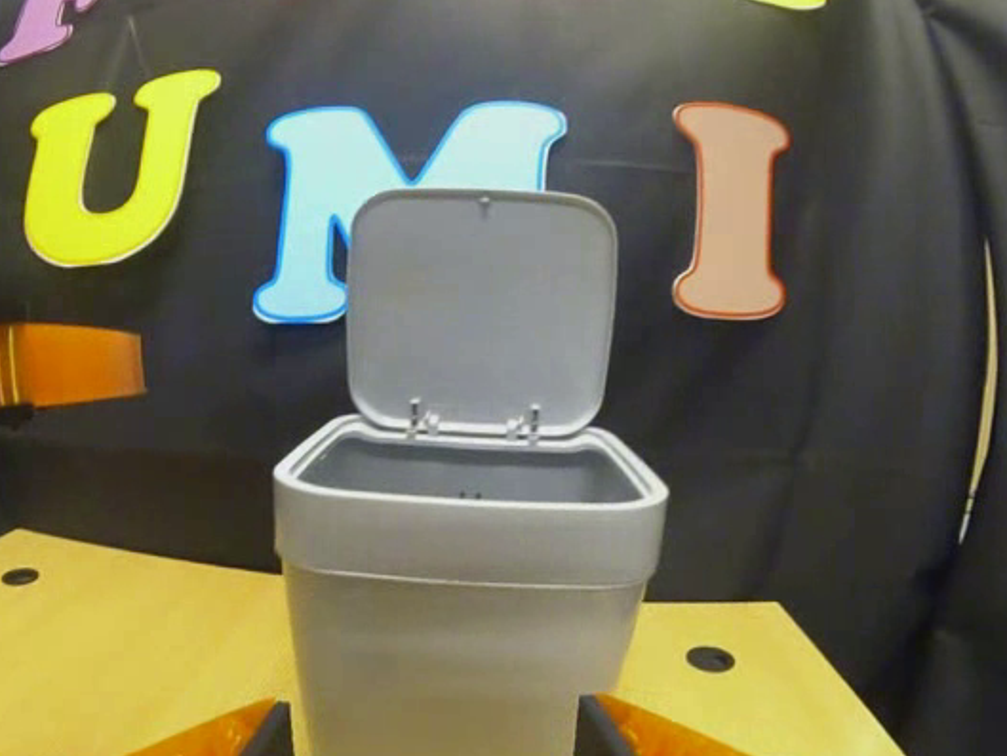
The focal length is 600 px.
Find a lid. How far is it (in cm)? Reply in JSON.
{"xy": [482, 263], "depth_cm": 41.0}
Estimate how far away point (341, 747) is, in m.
0.315
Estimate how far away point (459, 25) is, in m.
0.563
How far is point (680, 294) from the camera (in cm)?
62.8
